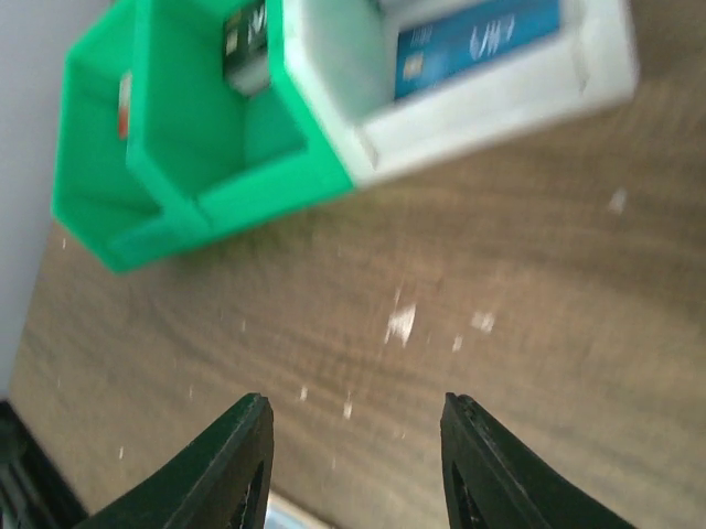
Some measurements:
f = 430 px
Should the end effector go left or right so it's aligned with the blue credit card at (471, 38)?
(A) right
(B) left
A

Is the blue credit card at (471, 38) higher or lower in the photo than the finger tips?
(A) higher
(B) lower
A

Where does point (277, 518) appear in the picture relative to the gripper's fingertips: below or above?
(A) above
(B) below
B

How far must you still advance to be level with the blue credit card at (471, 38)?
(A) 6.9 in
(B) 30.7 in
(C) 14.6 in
A

